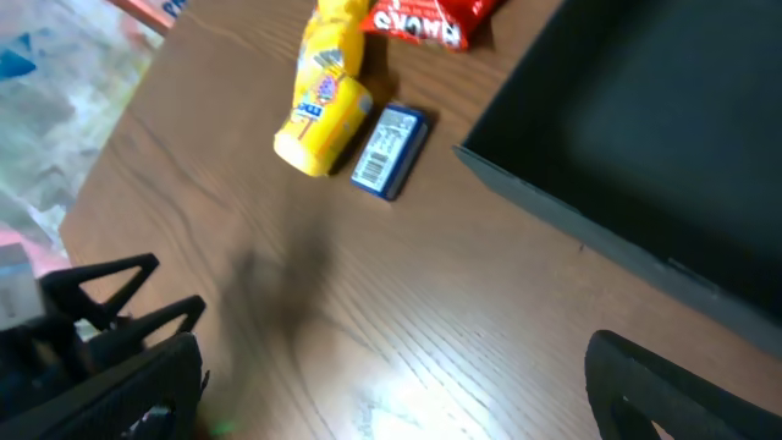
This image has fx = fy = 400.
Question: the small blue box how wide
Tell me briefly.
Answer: In reality, the small blue box is 42 mm wide.

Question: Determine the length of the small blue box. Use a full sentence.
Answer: Along its longest axis, the small blue box measures 76 mm.

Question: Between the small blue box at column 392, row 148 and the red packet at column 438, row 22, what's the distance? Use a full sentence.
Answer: The direct distance between the small blue box at column 392, row 148 and the red packet at column 438, row 22 works out to 107 mm.

